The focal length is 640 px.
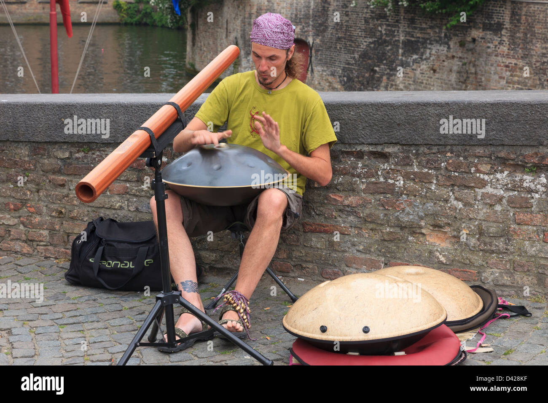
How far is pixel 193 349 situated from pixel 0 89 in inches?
996

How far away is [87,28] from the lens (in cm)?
4972

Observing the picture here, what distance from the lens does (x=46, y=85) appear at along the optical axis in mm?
27375

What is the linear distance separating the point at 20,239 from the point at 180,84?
22771mm

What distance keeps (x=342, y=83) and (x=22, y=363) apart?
19635 millimetres

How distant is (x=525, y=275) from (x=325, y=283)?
4.65ft

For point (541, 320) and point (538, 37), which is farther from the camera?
point (538, 37)

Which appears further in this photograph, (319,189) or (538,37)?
(538,37)

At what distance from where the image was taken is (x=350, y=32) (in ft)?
69.8

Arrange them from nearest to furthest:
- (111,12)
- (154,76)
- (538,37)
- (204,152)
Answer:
(204,152), (538,37), (154,76), (111,12)

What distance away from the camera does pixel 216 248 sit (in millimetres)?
4176

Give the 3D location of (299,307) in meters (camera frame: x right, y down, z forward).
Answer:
(0.12, 0.48, 2.90)

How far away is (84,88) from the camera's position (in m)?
26.0

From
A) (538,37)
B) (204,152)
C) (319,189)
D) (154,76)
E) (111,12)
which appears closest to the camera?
(204,152)

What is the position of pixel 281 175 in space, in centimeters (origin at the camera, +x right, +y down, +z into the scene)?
(4, -13, 329)

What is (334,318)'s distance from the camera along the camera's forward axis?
2.73 meters

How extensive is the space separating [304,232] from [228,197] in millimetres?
888

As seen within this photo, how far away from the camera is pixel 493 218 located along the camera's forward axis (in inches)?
145

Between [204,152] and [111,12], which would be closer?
[204,152]

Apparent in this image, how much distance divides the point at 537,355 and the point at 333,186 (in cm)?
151

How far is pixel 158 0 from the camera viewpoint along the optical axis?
30344 millimetres

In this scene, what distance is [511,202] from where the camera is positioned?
365 centimetres

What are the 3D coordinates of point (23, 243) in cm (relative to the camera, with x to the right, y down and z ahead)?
(-173, 29, 440)
